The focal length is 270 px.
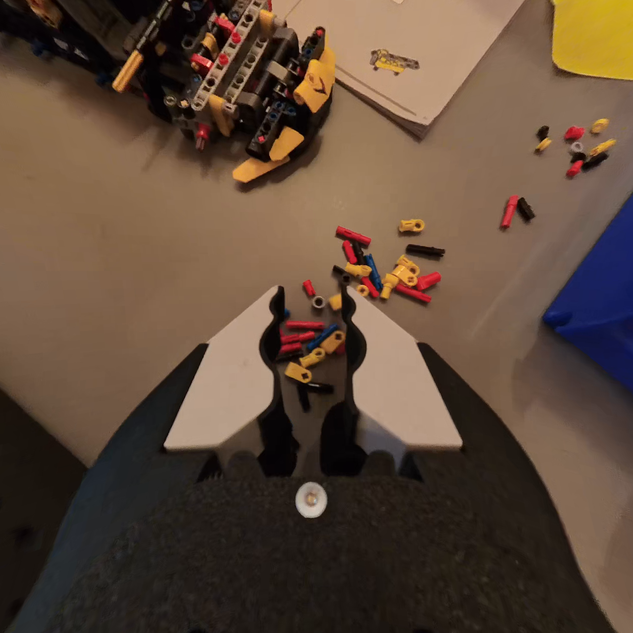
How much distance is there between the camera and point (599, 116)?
0.640 ft

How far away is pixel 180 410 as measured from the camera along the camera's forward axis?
0.231ft

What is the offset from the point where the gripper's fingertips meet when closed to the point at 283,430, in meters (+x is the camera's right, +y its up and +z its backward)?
(-0.019, -0.082, -0.005)

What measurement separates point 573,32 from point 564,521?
0.34 m

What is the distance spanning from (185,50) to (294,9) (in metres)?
0.10

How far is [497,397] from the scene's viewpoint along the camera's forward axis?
0.17 m

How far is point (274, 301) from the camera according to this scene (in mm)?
120

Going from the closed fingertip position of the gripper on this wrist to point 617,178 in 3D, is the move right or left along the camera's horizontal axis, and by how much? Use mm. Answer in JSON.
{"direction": "right", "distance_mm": 216}

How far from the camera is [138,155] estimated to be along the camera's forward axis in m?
0.18

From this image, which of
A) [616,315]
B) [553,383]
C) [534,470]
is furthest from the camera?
[553,383]

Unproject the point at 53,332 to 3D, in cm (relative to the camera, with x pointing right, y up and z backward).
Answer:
(-15.8, -0.9, -16.0)

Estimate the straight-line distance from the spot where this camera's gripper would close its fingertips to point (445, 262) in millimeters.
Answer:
92

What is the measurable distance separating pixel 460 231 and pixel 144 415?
0.20m

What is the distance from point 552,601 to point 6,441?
0.22m

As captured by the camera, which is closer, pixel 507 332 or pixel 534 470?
pixel 534 470

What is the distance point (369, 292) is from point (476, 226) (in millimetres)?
89

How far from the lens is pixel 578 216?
0.606 ft

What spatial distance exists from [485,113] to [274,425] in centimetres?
25.1

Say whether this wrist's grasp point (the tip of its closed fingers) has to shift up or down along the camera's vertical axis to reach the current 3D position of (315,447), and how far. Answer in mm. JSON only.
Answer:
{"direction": "down", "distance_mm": 93}

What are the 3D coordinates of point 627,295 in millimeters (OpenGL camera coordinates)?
(145, 10, -124)

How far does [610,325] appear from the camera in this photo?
0.12m

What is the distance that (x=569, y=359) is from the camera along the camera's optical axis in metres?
0.17

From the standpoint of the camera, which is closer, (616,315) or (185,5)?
(616,315)

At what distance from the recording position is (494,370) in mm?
169

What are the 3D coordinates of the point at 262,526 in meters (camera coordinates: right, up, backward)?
(-0.009, -0.036, -0.046)

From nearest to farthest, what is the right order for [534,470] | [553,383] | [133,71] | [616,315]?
[534,470]
[616,315]
[133,71]
[553,383]

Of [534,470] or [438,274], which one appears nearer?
[534,470]
